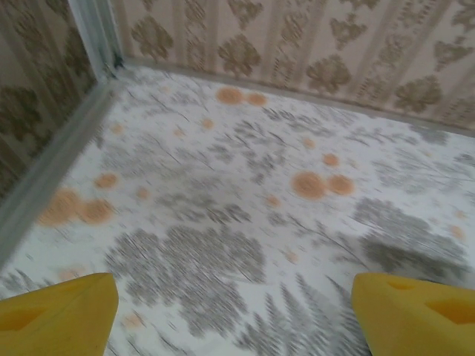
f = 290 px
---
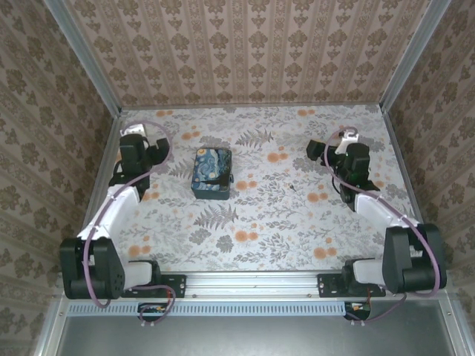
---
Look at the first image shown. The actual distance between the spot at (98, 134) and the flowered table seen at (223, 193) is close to 0.180 m.
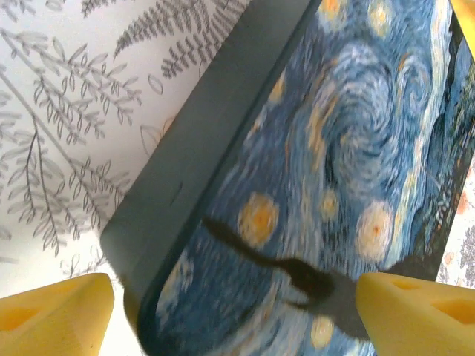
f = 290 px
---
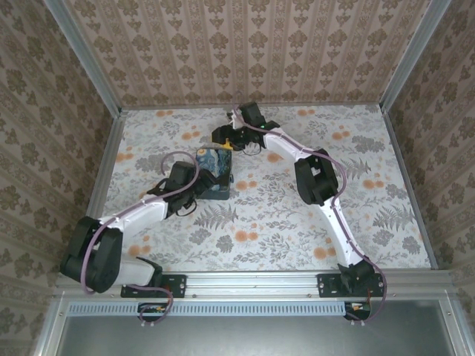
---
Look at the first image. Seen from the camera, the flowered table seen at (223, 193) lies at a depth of 0.335 m.
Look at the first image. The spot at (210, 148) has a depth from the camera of 0.372 m.
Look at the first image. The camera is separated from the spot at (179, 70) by 0.468 m.
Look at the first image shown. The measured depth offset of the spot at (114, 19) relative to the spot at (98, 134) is 0.075 m.
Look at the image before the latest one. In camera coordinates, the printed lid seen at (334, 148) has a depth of 0.092 m.
